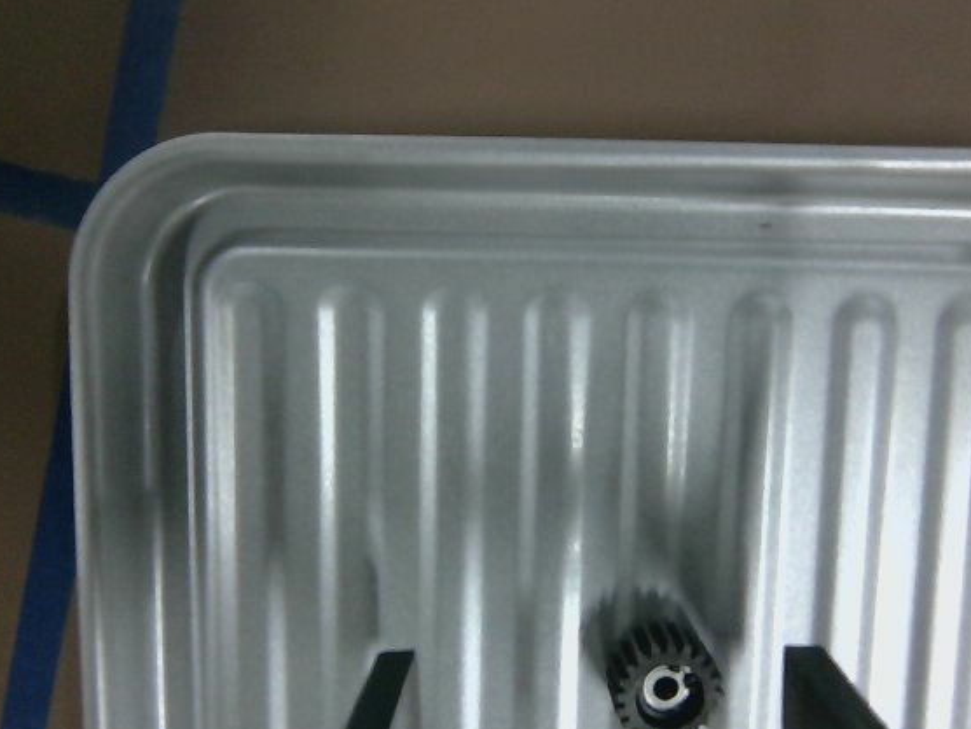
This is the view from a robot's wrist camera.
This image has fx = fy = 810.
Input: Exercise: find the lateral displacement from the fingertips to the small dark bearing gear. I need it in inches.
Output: 0.5 inches to the right.
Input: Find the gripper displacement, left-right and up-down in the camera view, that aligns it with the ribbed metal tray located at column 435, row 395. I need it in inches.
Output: 1.3 inches to the left, 2.3 inches up.
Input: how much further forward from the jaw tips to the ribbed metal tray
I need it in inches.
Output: 0.2 inches.
